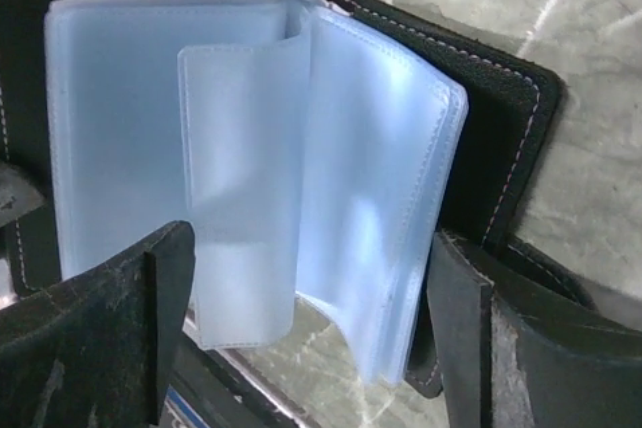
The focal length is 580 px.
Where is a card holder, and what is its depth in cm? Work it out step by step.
Location: (284, 136)
Endpoints: (50, 131), (438, 208)
Apparent size = sqrt((438 - 50)^2 + (208 - 131)^2) = 396 px
Real size: about 9.2 cm
Distance = focal length * real size / apparent size = 580 * 9.2 / 396 = 13.5 cm
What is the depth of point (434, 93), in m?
0.127
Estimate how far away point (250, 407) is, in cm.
26.0
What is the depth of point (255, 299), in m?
0.163
